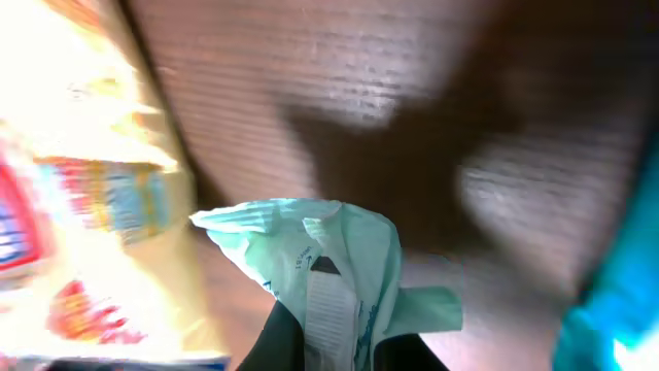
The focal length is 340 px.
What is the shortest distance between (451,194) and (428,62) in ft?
0.119

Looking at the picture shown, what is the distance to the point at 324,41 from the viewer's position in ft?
0.269

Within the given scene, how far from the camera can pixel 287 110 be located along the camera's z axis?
0.326 ft

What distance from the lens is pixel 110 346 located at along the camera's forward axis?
12.9cm

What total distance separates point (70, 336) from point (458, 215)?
0.482 feet

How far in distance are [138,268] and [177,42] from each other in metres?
0.082

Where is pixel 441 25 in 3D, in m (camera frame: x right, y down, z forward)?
(0.024, -0.033, 0.069)

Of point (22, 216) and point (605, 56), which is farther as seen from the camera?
point (22, 216)

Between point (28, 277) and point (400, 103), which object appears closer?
point (400, 103)

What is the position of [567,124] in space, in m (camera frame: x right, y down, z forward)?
(0.051, -0.013, 0.069)

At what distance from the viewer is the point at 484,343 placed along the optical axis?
0.399 feet

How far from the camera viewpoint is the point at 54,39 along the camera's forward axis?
9.5 cm

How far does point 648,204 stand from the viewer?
7.1cm

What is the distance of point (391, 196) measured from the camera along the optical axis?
0.101 meters

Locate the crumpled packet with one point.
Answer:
[373,256]

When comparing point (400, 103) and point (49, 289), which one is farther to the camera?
point (49, 289)

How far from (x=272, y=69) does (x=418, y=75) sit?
0.133ft

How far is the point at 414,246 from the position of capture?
109 millimetres
